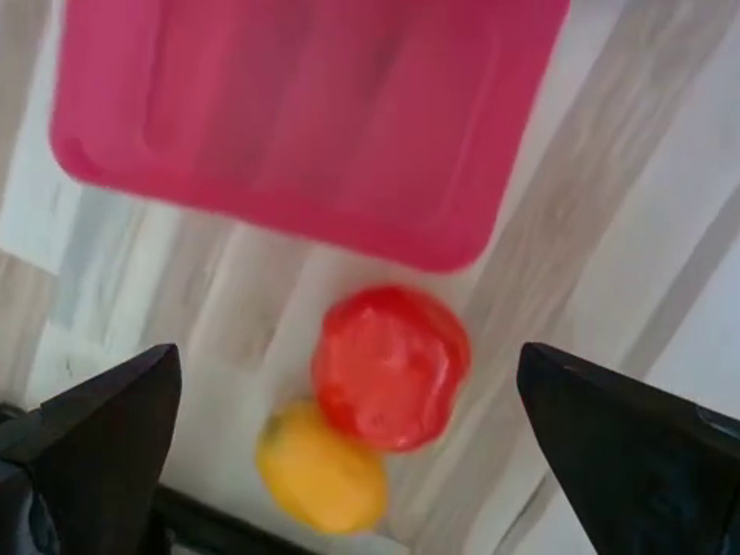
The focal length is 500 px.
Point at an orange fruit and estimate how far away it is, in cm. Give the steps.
Pixel: (322, 466)
Endpoints: (266, 428), (378, 520)
Apparent size = sqrt((378 - 266)^2 + (520 - 428)^2) = 145 px
True size ≈ 7.8 cm
Depth = focal length * true size / apparent size = 500 * 7.8 / 145 = 26.9 cm
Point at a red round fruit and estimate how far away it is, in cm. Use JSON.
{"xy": [392, 366], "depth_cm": 23.3}
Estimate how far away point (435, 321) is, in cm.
24.1
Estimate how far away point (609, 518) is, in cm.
8.0
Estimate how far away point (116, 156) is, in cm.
24.8
